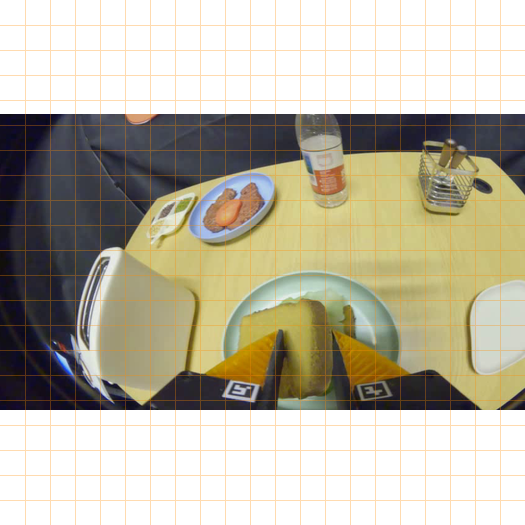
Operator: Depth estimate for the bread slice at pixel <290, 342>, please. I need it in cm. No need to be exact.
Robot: 13 cm
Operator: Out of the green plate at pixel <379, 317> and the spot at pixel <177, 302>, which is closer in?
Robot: the green plate at pixel <379, 317>
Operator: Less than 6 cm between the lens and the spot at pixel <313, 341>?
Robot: no
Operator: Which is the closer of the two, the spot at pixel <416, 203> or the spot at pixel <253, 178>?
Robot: the spot at pixel <416, 203>
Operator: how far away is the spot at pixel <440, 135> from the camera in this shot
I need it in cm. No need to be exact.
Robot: 29 cm
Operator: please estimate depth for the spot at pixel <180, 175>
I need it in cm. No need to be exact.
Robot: 68 cm
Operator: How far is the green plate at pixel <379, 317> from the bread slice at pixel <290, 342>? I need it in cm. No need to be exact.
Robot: 12 cm
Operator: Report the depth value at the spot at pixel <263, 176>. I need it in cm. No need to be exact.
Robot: 41 cm
